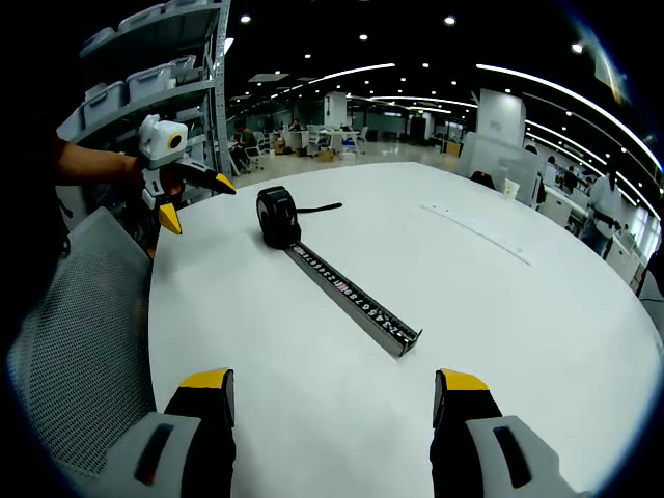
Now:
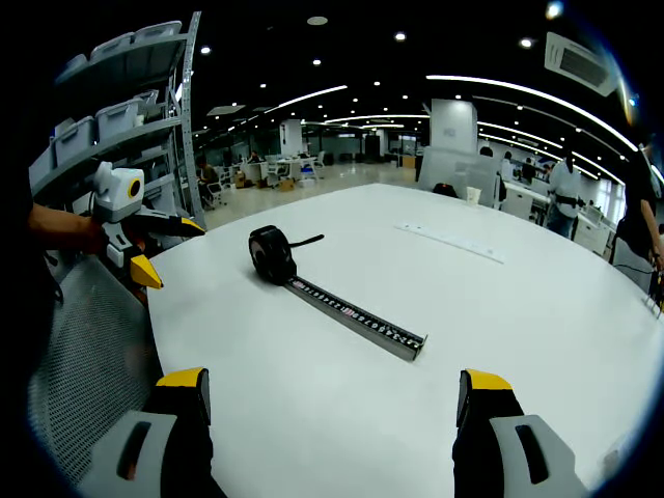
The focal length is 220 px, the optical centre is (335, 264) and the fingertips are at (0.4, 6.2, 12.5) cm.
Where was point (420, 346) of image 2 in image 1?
[411, 342]
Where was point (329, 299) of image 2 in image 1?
[325, 269]
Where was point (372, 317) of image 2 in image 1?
[366, 297]
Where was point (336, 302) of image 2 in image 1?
[332, 274]
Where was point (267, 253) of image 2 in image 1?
[270, 214]
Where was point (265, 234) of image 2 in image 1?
[270, 195]
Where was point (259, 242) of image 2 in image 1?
[265, 202]
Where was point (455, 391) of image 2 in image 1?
[432, 391]
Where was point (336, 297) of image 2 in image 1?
[333, 268]
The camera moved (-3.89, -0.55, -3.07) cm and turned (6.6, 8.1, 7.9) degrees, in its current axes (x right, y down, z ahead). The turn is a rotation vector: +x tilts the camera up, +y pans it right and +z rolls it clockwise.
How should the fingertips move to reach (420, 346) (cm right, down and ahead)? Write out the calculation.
Match in image 1: (411, 342)
Lens distortion: too large to triangulate
Depth ≈ 21.5 cm
Right of the camera ≈ 9.2 cm
Down from the camera ≈ 8.9 cm
Offset = (right, down, depth) − fingertips = (9.2, 8.9, 21.5) − (0.4, 6.2, 12.5) = (8.8, 2.7, 9.0) cm
Between the fingers? no
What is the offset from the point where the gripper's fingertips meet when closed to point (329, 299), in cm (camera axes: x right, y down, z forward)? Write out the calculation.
Match in image 1: (325, 269)
Lens distortion: small
Without the rotation = (325, 269) rotated by (-6.6, -8.1, -7.9) degrees = (296, 298)
Shift in x = 296 − 329 = -33 px
Pixels from centre = 296 − 335 = -39 px
Depth = (focal length × move right − pixels from centre × move ahead) / shift = (220 × (-3.89) − (-39) × (-3.07)) / (-33) = (-855.8 − 119.73) / (-33) = -975.53 / (-33) = 29.6 cm
Right of the camera = (x − centre x) × depth / focal length = (329 − 335) × 29.6 / 220 = -0.8 cm
Down from the camera = (y − centre y) × depth / focal length = (299 − 264) × 29.6 / 220 = 4.7 cm
Offset = (right, down, depth) − fingertips = (-0.8, 4.7, 29.6) − (0.4, 6.2, 12.5) = (-1.2, -1.5, 17.1) cm
Between the fingers? no
